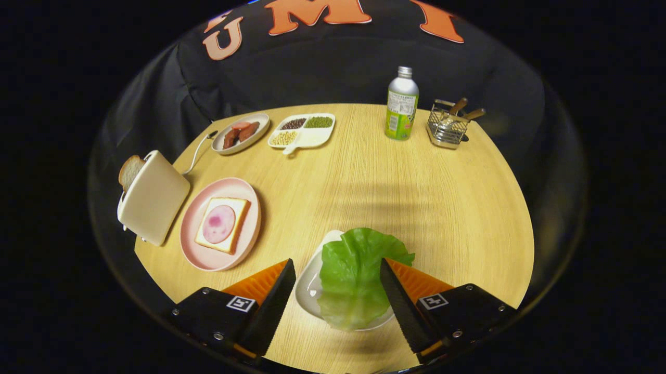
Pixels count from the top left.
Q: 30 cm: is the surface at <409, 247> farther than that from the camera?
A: no
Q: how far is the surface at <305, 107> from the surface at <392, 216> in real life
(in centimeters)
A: Looks like 51.4 cm.
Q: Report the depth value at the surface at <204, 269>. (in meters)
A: 0.192 m.
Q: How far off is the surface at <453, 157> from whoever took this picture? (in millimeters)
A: Somewhere near 302 mm.
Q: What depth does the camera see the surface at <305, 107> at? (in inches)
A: The camera is 20.5 in from the surface at <305, 107>.
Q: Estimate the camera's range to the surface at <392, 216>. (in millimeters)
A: Roughly 254 mm from the viewpoint.
